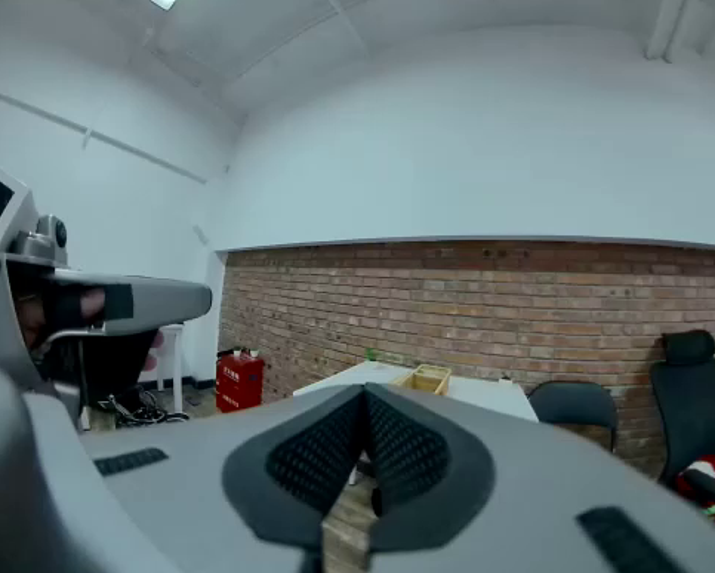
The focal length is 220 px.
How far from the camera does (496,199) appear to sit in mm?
858

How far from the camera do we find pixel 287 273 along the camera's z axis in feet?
5.331

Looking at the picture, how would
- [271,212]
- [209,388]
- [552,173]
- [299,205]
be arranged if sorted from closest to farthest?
1. [552,173]
2. [299,205]
3. [271,212]
4. [209,388]

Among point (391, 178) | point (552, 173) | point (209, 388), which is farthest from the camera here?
point (209, 388)

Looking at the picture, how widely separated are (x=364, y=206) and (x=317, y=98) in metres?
1.246

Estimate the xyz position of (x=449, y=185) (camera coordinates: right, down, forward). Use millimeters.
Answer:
(442, -482, 966)

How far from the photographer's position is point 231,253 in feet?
6.749

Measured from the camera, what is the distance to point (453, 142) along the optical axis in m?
0.961

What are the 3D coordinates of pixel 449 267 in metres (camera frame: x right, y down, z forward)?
(0.466, -0.095, 1.081)

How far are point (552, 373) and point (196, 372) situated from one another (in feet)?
9.005

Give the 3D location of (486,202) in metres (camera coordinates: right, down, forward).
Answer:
(0.582, -0.377, 0.881)

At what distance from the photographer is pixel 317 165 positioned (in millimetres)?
1399

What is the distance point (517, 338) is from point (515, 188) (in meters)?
0.683

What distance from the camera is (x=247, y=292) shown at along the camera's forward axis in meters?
1.844

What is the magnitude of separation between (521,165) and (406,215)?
610 millimetres

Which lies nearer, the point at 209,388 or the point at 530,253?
the point at 530,253

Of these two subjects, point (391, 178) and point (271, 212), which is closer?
point (391, 178)

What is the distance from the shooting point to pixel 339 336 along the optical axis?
1.348 metres

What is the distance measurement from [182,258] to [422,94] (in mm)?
2358

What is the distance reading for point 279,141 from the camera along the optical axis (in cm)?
167.4

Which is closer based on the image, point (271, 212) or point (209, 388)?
point (271, 212)

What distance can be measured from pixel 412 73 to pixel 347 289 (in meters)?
1.507

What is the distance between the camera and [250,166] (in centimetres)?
183.8
